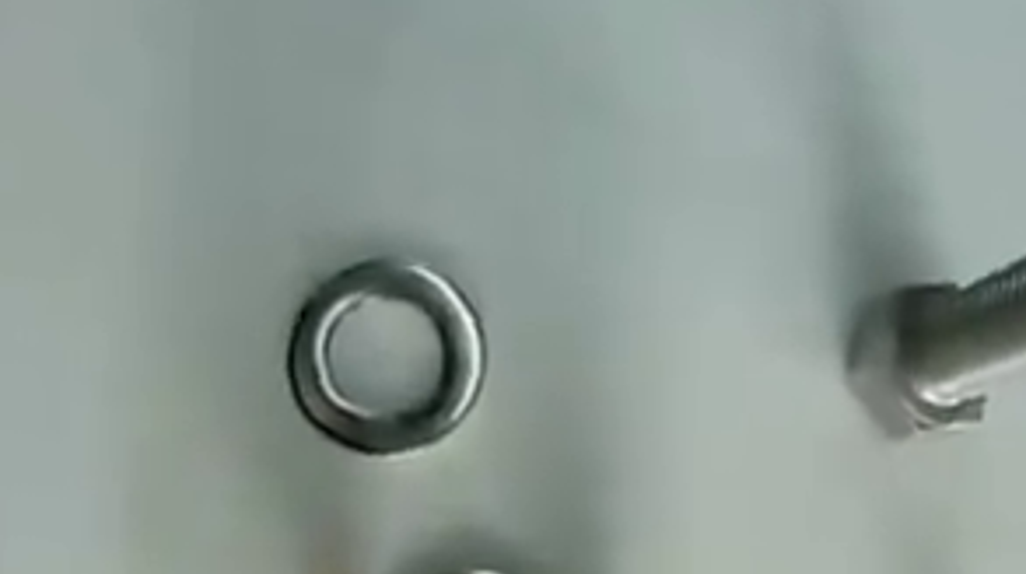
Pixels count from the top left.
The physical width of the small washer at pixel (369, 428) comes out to 1.4 in.
